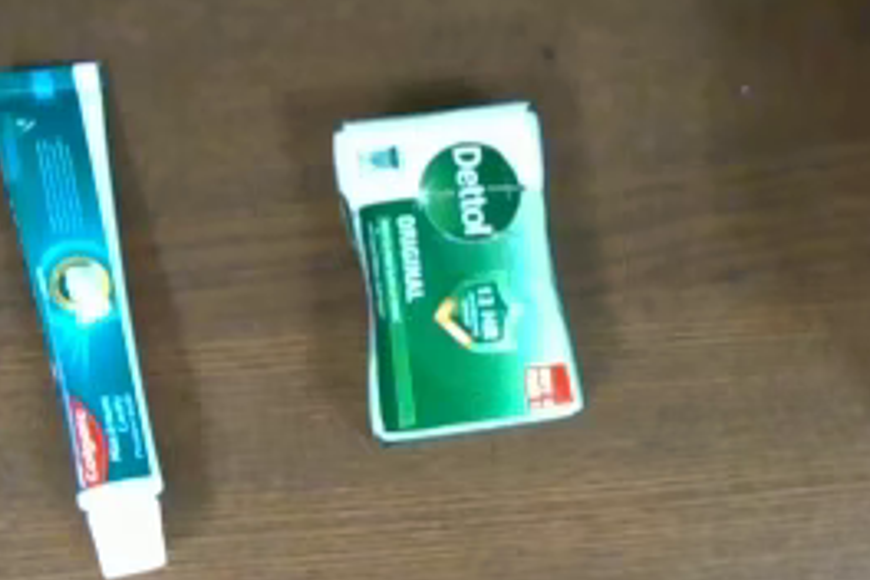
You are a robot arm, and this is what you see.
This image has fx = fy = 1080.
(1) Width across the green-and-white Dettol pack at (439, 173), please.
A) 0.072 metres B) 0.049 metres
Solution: B
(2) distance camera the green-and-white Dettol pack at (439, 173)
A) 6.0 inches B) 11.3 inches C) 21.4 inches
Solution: B
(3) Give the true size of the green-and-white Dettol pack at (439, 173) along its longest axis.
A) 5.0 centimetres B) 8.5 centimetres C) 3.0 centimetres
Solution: B
